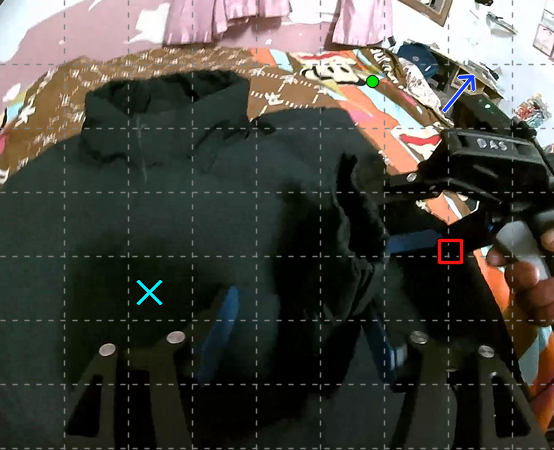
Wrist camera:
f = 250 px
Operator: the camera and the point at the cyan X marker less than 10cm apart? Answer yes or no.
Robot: no
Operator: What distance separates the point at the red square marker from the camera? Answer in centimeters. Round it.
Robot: approx. 17cm
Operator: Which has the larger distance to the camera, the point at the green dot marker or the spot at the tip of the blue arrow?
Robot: the spot at the tip of the blue arrow
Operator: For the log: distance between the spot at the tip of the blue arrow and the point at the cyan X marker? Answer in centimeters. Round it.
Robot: approx. 176cm
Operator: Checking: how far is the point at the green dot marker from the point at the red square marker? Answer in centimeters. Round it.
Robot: approx. 86cm
